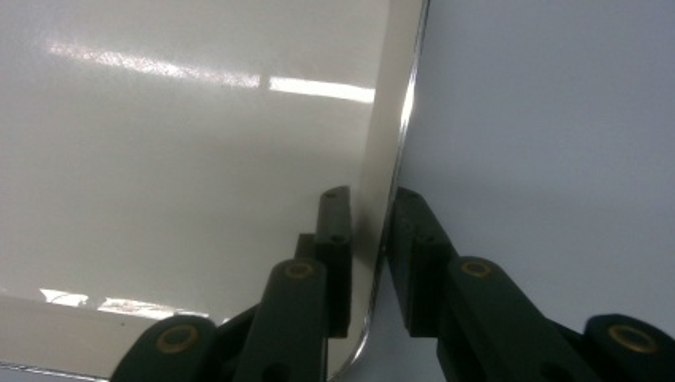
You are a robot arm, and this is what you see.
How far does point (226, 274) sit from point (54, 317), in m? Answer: 0.056
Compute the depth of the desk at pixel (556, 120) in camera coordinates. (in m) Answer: 0.114
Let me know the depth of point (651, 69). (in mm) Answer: 111
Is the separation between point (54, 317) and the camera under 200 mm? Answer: yes
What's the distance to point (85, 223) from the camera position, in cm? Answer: 10.0
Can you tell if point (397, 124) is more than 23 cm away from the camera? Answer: no
